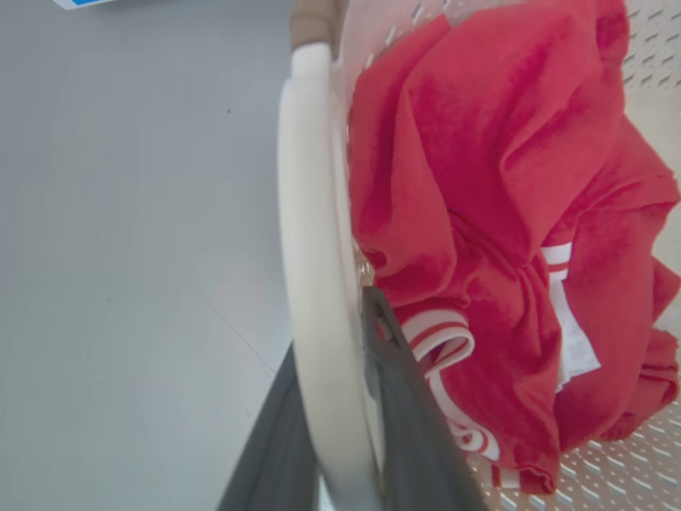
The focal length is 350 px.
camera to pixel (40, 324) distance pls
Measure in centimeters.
21.8 cm.
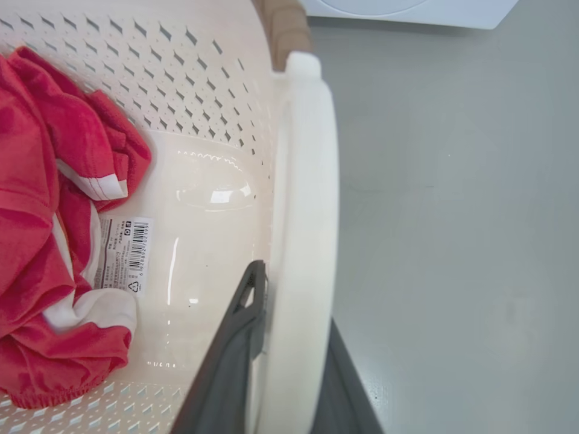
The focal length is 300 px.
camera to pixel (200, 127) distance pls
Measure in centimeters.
18.8 cm.
